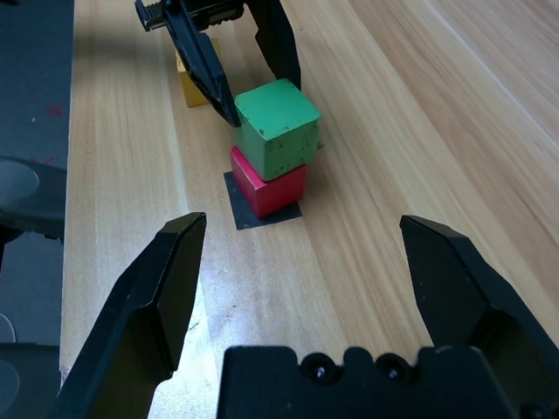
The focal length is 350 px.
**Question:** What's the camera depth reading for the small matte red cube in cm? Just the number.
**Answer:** 23

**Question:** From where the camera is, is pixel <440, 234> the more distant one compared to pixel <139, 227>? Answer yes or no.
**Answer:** no

